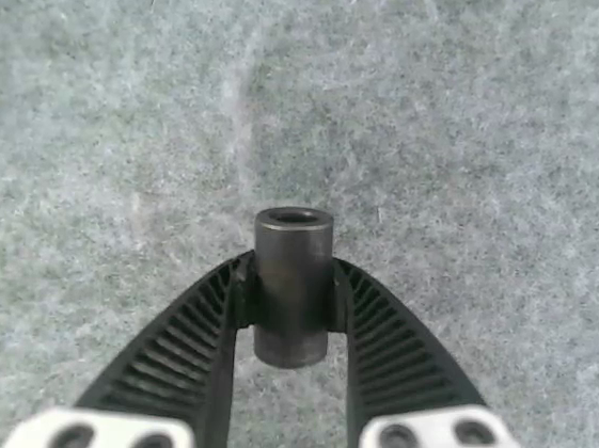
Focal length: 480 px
To fit around the dark cylindrical metal sleeve, the fingers should spread 1.9 cm.
The true length of the dark cylindrical metal sleeve, not its pixel size, is 4.2 cm.
